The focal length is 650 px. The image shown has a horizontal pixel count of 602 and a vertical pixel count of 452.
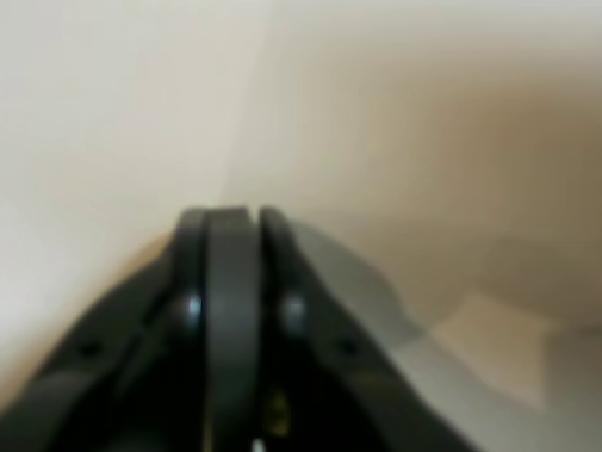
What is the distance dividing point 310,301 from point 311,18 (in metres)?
0.059

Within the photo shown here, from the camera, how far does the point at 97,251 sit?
13.5 centimetres

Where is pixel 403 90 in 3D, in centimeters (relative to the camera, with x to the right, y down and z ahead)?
(1.9, -2.6, 13.0)

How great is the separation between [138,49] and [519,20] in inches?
2.82

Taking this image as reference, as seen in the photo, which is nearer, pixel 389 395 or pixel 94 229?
pixel 389 395

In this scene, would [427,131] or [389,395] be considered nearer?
[389,395]

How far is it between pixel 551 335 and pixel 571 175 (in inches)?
1.26

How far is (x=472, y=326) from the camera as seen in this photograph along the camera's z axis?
0.453 feet

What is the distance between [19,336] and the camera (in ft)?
0.447

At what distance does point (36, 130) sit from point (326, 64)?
2.36 inches

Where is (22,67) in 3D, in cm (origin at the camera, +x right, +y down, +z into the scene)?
(-5.7, -3.2, 12.9)

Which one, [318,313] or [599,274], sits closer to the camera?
[318,313]

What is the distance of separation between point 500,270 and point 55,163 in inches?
3.68

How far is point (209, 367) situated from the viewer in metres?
0.094

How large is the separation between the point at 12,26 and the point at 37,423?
0.297 ft

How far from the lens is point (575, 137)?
0.428ft

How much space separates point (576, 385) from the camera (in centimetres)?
13.6

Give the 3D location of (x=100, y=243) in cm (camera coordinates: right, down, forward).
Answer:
(-4.3, 0.4, 13.5)

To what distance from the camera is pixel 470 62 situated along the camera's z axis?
12.9 cm

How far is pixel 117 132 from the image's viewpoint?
5.16 inches

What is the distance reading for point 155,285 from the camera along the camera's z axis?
3.84 inches
